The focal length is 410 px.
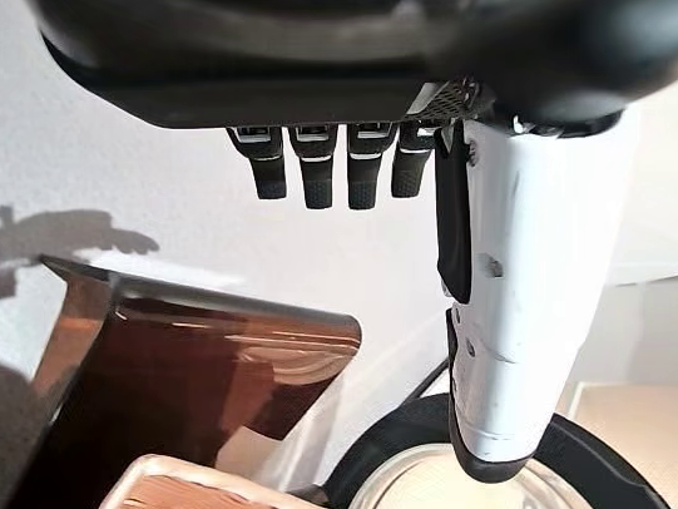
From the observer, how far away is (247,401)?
0.409m

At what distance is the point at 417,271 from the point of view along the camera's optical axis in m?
1.153

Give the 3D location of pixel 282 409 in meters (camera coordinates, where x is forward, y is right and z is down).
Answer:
(0.454, -0.062, 0.168)

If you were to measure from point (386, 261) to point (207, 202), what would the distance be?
509 mm

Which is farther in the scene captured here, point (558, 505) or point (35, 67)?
point (35, 67)

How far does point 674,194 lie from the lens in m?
1.400

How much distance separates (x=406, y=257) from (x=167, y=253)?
0.658 metres

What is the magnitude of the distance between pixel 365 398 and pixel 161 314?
2.377ft

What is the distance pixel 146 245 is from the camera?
0.631 metres

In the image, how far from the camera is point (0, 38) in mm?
520

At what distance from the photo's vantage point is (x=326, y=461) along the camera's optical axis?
2.716 ft

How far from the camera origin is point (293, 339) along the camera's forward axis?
384 millimetres

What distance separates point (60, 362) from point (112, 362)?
1.064 ft

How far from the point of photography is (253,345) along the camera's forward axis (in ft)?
1.171

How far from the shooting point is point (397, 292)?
107.4 cm

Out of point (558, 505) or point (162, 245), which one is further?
point (162, 245)

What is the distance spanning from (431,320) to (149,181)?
32.59 inches

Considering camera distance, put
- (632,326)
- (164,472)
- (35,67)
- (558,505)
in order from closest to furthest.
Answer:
(164,472) → (558,505) → (35,67) → (632,326)

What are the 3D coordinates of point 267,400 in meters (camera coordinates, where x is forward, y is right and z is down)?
(0.427, -0.074, 0.150)

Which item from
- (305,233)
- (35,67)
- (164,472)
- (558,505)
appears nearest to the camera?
(164,472)

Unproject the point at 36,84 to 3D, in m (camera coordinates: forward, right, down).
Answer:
(0.546, -0.418, -0.236)

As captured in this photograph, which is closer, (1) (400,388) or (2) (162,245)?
(2) (162,245)

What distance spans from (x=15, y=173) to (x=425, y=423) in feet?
1.980
